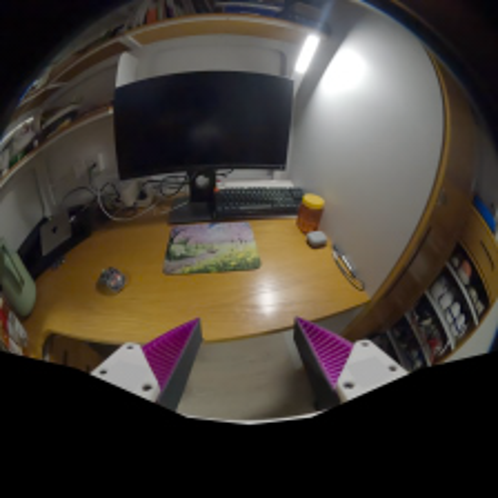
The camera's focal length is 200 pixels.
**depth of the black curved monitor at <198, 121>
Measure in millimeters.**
454

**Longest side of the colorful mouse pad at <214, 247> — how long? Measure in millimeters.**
268

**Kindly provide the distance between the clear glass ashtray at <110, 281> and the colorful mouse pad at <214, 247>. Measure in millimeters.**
317

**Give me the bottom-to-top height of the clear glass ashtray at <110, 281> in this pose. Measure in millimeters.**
28

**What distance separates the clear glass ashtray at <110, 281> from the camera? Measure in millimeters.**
400

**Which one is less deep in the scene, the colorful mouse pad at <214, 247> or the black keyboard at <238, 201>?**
colorful mouse pad

